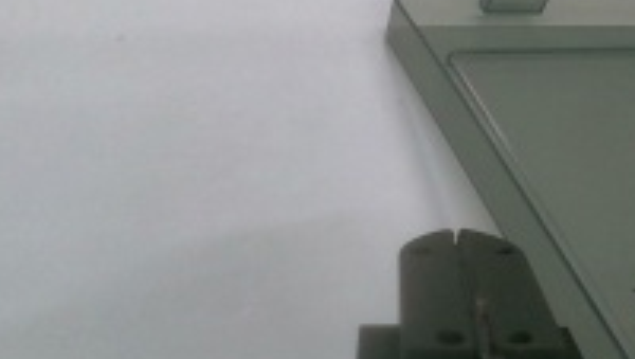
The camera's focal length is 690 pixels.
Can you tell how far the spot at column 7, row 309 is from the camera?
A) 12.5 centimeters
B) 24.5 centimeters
A) 12.5 centimeters
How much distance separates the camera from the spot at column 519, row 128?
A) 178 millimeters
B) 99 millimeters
A) 178 millimeters
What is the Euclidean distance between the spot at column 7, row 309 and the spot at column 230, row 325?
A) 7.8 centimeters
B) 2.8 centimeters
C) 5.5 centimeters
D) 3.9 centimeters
D) 3.9 centimeters
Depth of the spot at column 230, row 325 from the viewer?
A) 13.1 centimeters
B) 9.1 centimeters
A) 13.1 centimeters
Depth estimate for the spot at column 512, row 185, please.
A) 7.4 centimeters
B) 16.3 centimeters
B) 16.3 centimeters
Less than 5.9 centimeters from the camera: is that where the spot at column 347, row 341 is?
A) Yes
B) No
B) No
